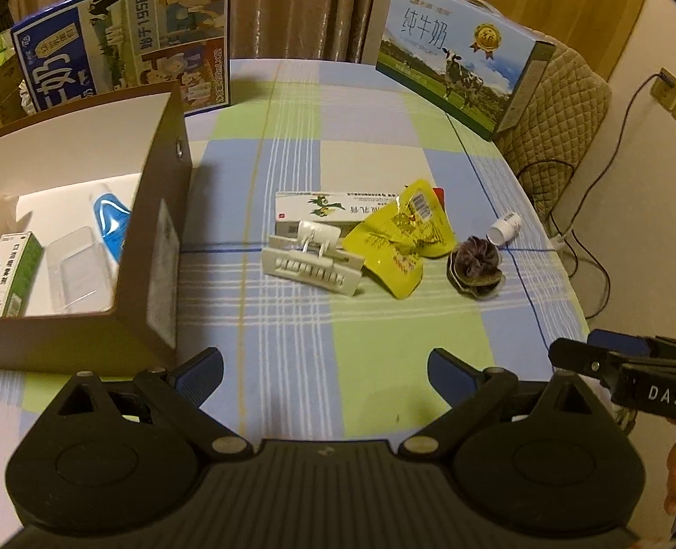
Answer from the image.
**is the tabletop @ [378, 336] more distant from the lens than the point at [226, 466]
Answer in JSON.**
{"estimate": true}

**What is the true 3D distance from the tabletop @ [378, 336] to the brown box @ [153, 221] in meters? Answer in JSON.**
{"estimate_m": 0.200}

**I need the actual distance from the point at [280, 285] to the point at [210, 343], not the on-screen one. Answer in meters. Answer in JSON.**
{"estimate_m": 0.081}

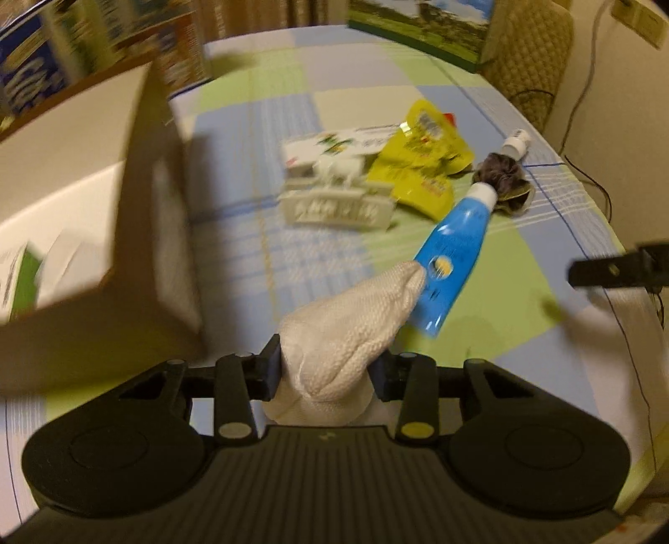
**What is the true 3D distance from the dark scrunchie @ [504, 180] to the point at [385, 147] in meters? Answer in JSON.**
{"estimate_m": 0.112}

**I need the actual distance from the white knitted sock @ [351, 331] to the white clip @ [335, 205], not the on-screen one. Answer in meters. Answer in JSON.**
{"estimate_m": 0.131}

